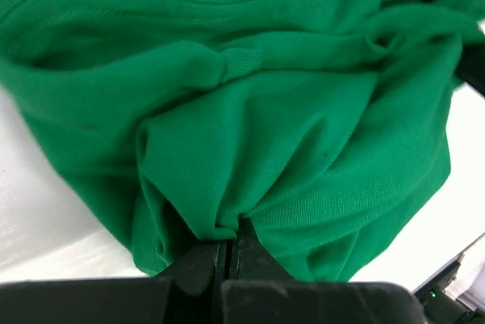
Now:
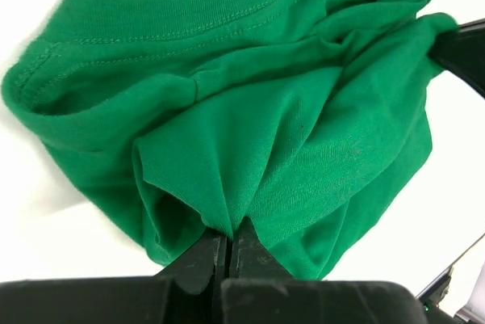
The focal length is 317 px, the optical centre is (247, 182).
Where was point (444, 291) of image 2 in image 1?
[451, 277]
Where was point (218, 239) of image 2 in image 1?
on the gripper
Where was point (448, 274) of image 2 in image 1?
[457, 260]
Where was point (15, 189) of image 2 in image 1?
out of view
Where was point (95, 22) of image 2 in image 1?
out of view
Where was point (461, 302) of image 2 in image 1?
[464, 287]
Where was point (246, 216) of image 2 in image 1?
moved
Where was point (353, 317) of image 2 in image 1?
on the gripper
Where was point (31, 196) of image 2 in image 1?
out of view
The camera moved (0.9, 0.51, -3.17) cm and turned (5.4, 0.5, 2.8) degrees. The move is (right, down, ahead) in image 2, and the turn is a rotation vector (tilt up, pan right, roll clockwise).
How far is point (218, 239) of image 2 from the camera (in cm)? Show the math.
In image 1: it moves with the camera, so can't triangulate
Estimated depth ≈ 10.5 cm
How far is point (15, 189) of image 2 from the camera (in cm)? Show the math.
In image 1: out of view, so can't triangulate
Estimated depth ≈ 13.1 cm
